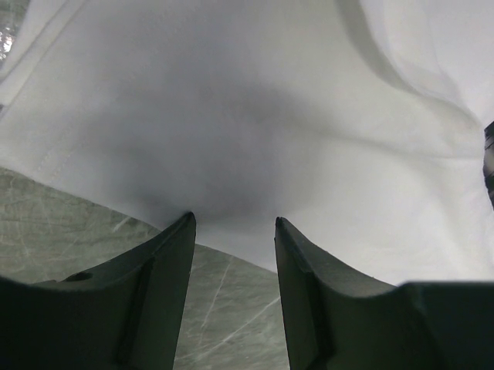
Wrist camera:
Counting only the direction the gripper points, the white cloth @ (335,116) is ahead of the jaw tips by 0.032 m.
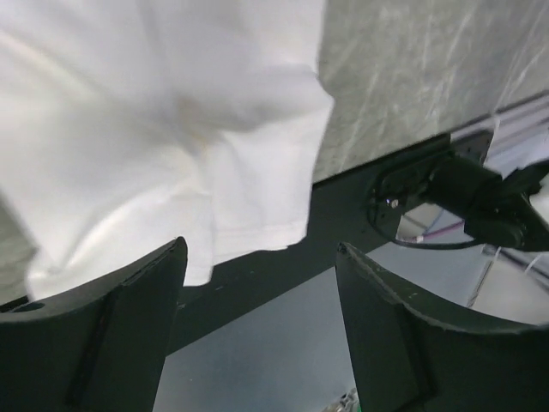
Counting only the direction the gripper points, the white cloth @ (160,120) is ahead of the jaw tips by 0.093 m.
